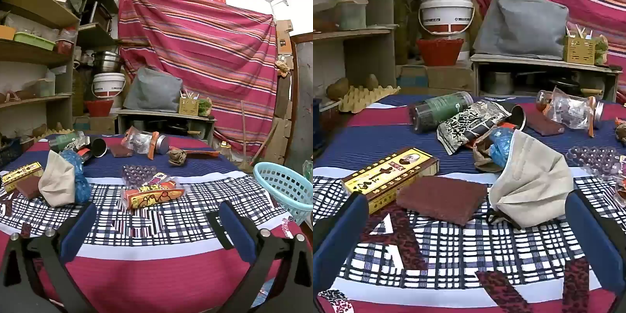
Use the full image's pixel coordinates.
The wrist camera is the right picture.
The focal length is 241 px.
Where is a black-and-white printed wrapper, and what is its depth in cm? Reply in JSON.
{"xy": [469, 124], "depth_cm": 37.9}
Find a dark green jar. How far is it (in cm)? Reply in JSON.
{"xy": [438, 110], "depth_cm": 43.7}
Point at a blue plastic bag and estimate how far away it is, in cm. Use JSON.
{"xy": [502, 143], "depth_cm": 28.4}
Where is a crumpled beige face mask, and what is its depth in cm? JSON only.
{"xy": [534, 186], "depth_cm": 21.7}
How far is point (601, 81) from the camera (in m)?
1.082
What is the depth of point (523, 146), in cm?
23.1
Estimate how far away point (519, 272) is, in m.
0.172
